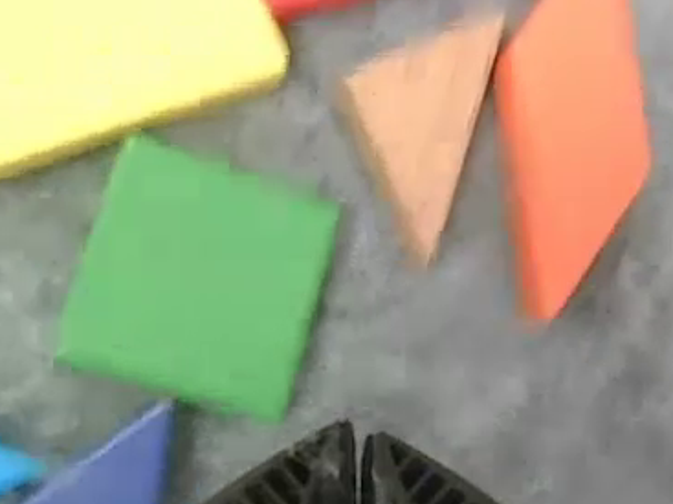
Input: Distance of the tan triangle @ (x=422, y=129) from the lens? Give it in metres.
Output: Looking through the camera, the tan triangle @ (x=422, y=129) is about 0.146 m away.
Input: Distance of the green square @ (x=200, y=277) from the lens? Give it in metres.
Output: Looking through the camera, the green square @ (x=200, y=277) is about 0.126 m away.
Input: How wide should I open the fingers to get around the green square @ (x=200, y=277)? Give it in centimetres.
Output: The estimated width of the green square @ (x=200, y=277) is 3.5 cm.
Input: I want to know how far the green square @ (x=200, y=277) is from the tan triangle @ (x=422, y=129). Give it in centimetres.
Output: A string stretched from the green square @ (x=200, y=277) to the tan triangle @ (x=422, y=129) would measure 4.8 cm.
